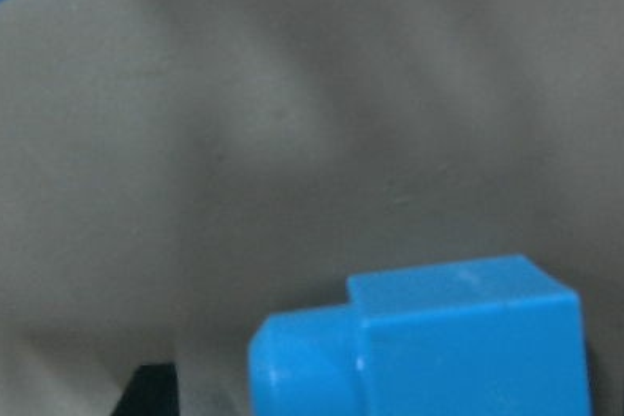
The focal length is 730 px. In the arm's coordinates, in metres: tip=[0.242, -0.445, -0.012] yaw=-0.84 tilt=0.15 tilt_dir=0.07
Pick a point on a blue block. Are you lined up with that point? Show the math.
Blue block: pixel (448, 374)
Spot straight below the gripper: (406, 378)
Offset right in the image ≈ 0.001 m
Offset up in the image ≈ 0.014 m
Image right, in the arm's axes = (cos(yaw), sin(yaw)) = (cos(-0.84), sin(-0.84)) = (0.667, -0.745)
Image up, in the arm's axes = (-sin(yaw), cos(yaw)) = (0.745, 0.667)
Move = offset right × image right + offset up × image up = 0.001 × (0.667, -0.745) + 0.014 × (0.745, 0.667) = (0.011, 0.009) m
New position = tip + move = (0.242, -0.445) + (0.011, 0.009) = (0.253, -0.436) m
Length of the move = √(0.011² + 0.009²) = 0.014 m
Lined up (within 0.02 m)? 0.014 < 0.02, so yes
